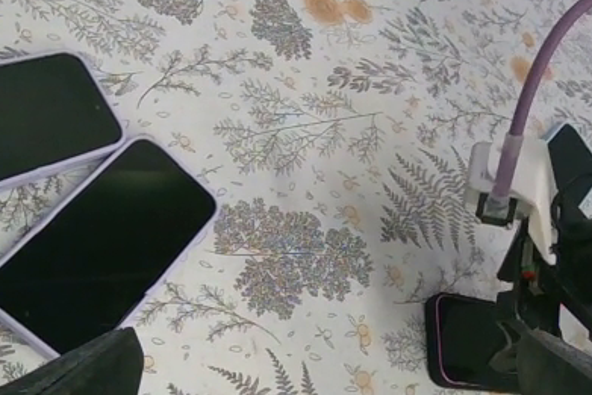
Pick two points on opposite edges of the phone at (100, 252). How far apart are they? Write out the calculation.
Actual size ~ 7.4 cm
Edges: (55, 207), (145, 297)
Size in the image = sqrt((145 - 55)**2 + (297 - 207)**2) = 127 px
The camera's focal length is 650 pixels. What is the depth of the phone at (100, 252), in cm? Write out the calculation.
Distance from the camera = focal length * actual size / size in the image = 650 * 7.4 / 127 = 37.9 cm
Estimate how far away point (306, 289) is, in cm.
46.9
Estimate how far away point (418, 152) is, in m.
0.582
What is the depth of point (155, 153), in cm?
42.5
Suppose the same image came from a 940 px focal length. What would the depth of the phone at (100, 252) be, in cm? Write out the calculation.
Distance from the camera = focal length * actual size / size in the image = 940 * 7.4 / 127 = 54.8 cm
